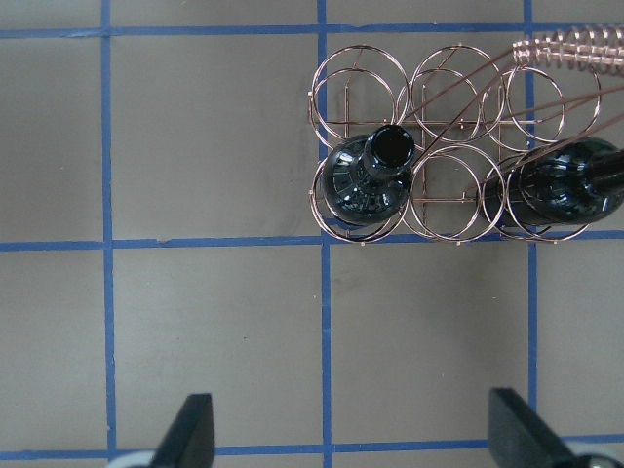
Question: Is the arm lined up on the bottle at x=382, y=150, give or take 0.04m? Answer yes or no.
Answer: no

Question: Which side of the fingers is the coiled handle on, and how far over? Round it.
Answer: 0.10m to the right, roughly.

Question: I'd like the distance from the camera to the bottle at x=382, y=150. Round it.
Answer: The depth is 0.26m.

